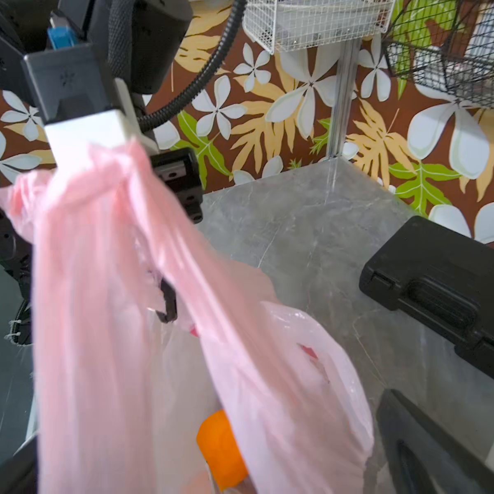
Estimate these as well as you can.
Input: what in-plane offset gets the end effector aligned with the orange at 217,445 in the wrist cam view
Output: Left 30 mm / down 243 mm.
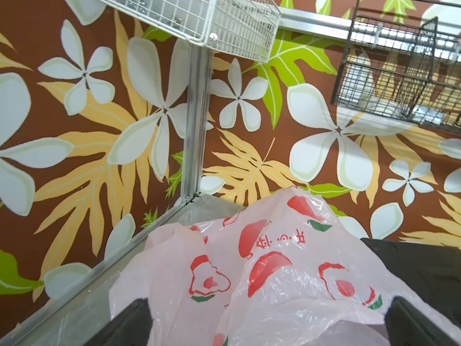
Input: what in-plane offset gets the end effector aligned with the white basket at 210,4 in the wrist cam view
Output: Left 50 mm / up 118 mm.
